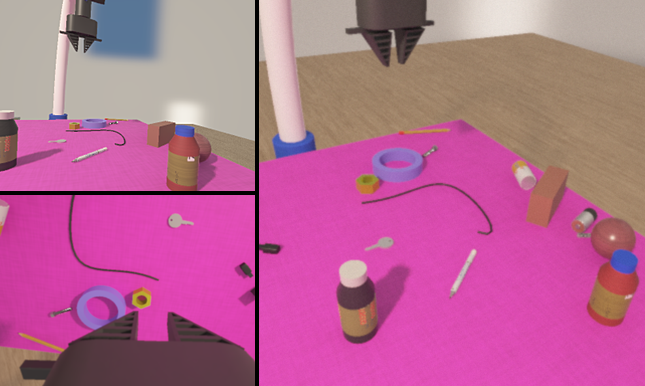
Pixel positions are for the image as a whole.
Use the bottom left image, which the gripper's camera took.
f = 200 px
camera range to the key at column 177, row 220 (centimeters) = 36.2
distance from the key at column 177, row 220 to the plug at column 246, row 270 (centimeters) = 17.1
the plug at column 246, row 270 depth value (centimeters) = 38.3
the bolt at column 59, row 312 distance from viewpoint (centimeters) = 47.1
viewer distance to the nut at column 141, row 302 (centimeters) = 44.0
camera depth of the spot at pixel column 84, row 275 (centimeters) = 43.4
